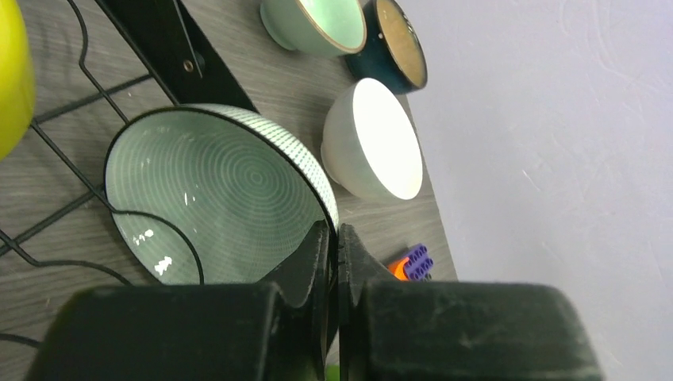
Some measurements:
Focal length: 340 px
Please tell me the depth of the ringed bowl at x=214, y=190 as seen from the camera. Measure in centimeters. Format: JSON
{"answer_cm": 17.0}

How far off is the point at x=600, y=113 from whoever took this picture? Measure in centimeters. Format: JSON
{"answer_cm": 43.7}

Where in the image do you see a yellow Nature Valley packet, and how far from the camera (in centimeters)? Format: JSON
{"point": null, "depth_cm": null}

